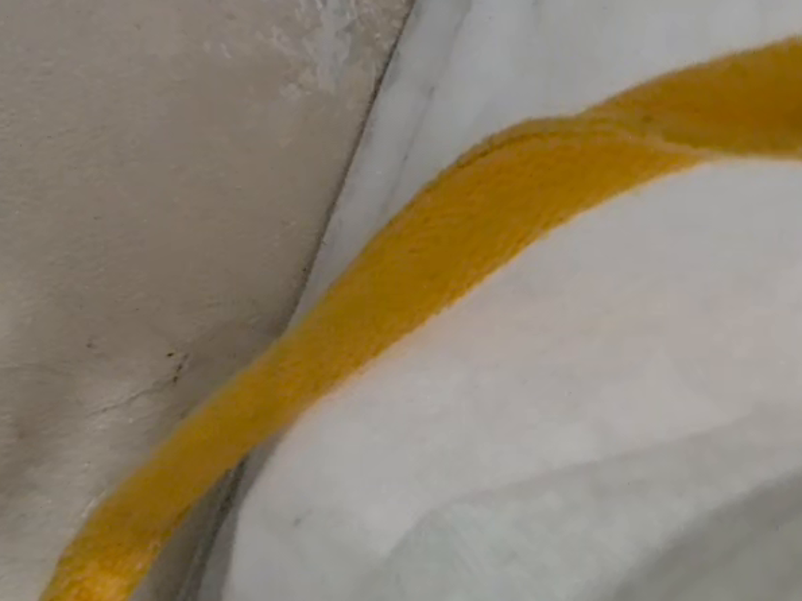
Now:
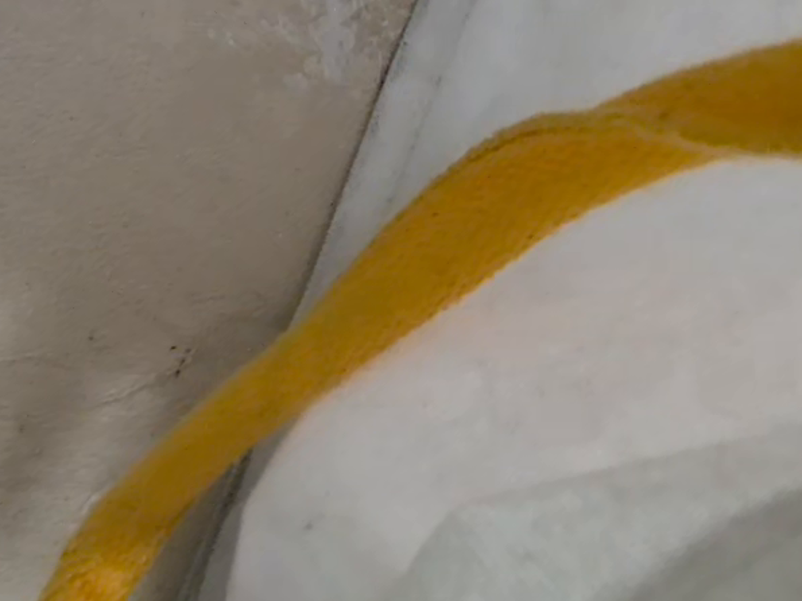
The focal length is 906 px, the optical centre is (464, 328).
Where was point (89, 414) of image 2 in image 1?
[88, 420]
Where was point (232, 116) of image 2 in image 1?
[228, 127]
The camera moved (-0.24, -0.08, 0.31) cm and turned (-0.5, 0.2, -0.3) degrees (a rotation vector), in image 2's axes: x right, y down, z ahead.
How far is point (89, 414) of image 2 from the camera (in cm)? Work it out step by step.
Same point in image 1: (88, 420)
Lens distortion: small
Without the rotation = (88, 420) rotated by (0.5, -0.2, 0.3) degrees = (84, 410)
Disparity in x = 84 - 89 = -5 px, too small to triangulate
Depth ≈ 19.2 cm
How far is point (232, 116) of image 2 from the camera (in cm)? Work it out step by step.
Same point in image 1: (228, 127)
Lens distortion: small, but non-square pixels can throw off triangulation
Depth ≈ 20.2 cm
